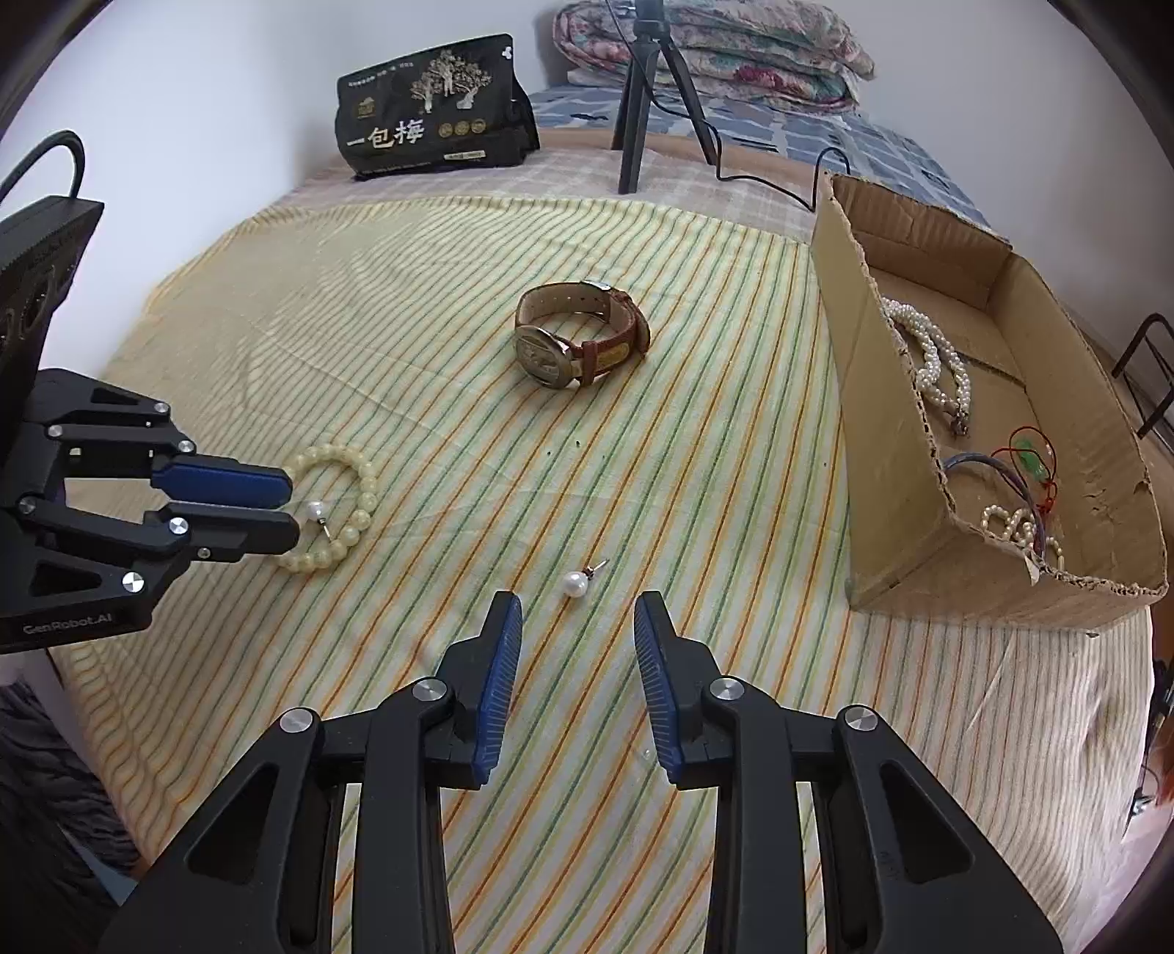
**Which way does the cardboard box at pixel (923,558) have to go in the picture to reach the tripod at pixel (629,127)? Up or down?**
up

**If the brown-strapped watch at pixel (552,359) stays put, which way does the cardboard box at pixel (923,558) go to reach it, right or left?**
left

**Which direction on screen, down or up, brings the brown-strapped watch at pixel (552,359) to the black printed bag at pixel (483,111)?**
up

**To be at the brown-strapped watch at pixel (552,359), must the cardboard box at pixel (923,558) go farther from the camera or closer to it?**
farther

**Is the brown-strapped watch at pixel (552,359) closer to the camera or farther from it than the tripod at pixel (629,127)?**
closer

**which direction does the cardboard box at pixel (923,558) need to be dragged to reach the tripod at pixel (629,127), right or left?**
left

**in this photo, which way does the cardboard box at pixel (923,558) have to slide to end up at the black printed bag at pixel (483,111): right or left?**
left

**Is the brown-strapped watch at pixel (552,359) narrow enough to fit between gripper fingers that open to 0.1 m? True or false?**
true

